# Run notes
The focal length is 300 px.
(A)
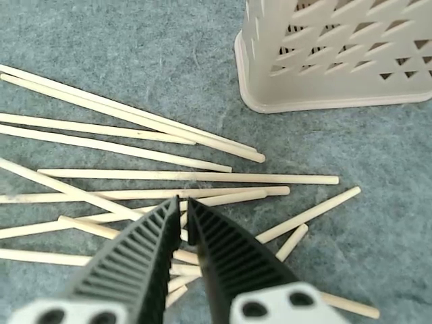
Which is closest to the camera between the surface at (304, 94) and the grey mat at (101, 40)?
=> the surface at (304, 94)
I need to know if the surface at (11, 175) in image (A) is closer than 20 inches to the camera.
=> yes
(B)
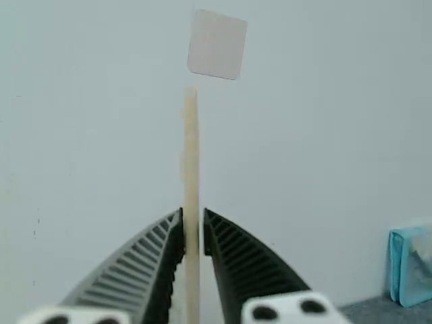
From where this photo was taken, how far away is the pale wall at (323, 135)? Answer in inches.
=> approximately 14.7 inches
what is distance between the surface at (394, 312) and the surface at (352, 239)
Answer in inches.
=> approximately 5.0 inches
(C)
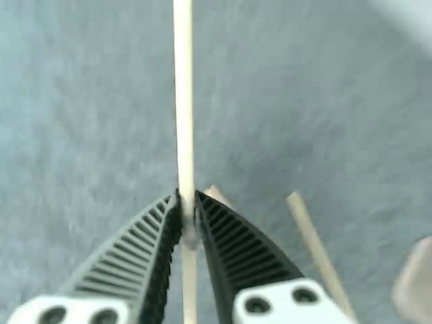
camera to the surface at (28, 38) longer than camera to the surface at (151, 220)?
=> yes
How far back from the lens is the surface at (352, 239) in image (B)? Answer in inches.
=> approximately 17.2 inches
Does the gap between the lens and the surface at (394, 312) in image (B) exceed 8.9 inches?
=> yes
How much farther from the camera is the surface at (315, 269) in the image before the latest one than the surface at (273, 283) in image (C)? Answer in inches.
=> 13.5 inches
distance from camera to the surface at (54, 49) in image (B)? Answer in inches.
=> approximately 10.1 inches
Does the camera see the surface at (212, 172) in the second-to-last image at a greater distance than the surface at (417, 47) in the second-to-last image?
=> no
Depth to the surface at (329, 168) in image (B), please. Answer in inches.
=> approximately 15.3 inches
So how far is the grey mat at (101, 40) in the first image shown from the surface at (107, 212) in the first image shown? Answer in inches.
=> approximately 5.2 inches
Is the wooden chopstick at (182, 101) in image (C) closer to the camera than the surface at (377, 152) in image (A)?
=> yes
